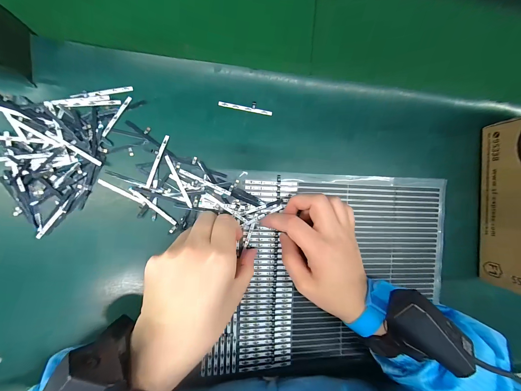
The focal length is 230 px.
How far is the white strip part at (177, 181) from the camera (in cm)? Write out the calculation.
Endpoints: (165, 155), (190, 208)
Physical size ≈ 6.3 cm
Apparent size = sqrt((190 - 165)^2 + (208 - 155)^2) = 59 px
Distance = focal length * physical size / apparent size = 230 * 6.3 / 59 = 24.6 cm
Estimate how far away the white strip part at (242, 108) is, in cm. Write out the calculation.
Endpoints: (218, 102), (272, 112)
Physical size ≈ 6.2 cm
Apparent size = sqrt((272 - 218)^2 + (112 - 102)^2) = 55 px
Distance = focal length * physical size / apparent size = 230 * 6.2 / 55 = 25.9 cm
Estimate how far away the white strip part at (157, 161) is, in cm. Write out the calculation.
Endpoints: (167, 135), (146, 188)
Physical size ≈ 6.0 cm
Apparent size = sqrt((167 - 146)^2 + (188 - 135)^2) = 57 px
Distance = focal length * physical size / apparent size = 230 * 6.0 / 57 = 24.2 cm
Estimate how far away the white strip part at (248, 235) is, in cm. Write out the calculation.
Endpoints: (253, 222), (244, 248)
Physical size ≈ 3.1 cm
Apparent size = sqrt((253 - 244)^2 + (248 - 222)^2) = 28 px
Distance = focal length * physical size / apparent size = 230 * 3.1 / 28 = 25.5 cm
